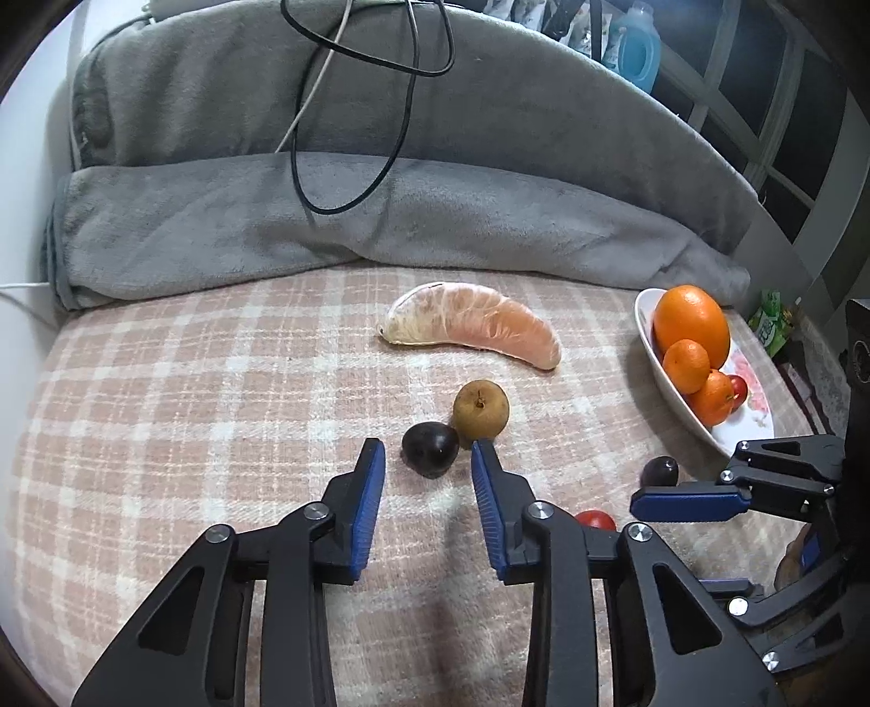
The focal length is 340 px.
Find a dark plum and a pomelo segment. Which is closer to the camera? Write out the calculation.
Dark plum: pixel (430, 447), depth: about 13.5 cm
Pomelo segment: pixel (473, 323), depth: about 19.2 cm
Depths: 13.5 < 19.2
Closer: dark plum
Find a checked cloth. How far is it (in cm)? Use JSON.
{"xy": [163, 391], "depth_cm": 13.4}
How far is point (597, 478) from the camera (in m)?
0.156
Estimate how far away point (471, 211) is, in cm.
21.6
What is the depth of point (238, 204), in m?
0.177
